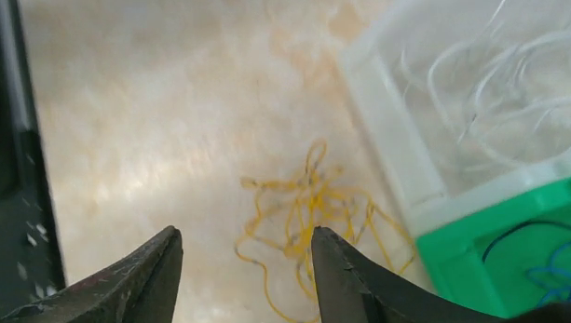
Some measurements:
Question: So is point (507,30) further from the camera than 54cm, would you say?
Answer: No.

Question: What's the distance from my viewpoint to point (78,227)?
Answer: Approx. 26.2cm.

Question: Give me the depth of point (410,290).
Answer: Approx. 8.8cm.

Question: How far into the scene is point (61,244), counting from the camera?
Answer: Approx. 25.9cm.

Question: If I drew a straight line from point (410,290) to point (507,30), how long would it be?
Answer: Approx. 22.9cm.

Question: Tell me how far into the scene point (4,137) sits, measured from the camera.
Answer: Approx. 27.9cm.

